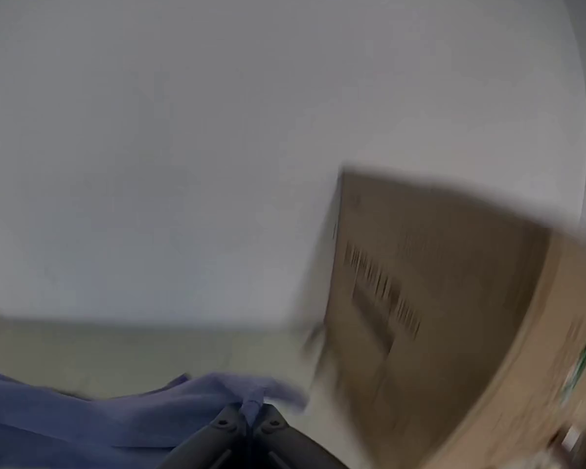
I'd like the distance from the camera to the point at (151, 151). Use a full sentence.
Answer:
Measured from the camera, the point at (151, 151) is 65.8 cm away.
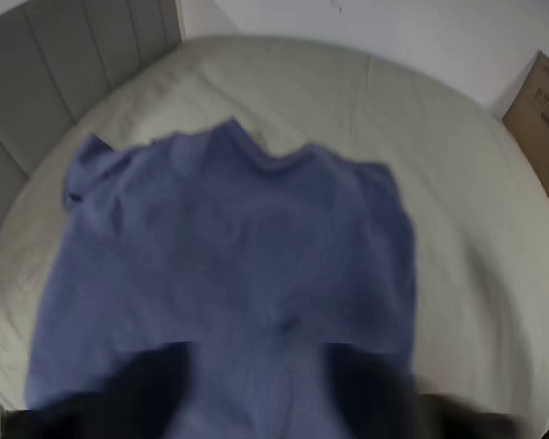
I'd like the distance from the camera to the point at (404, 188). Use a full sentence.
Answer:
Measured from the camera, the point at (404, 188) is 27.0 cm away.
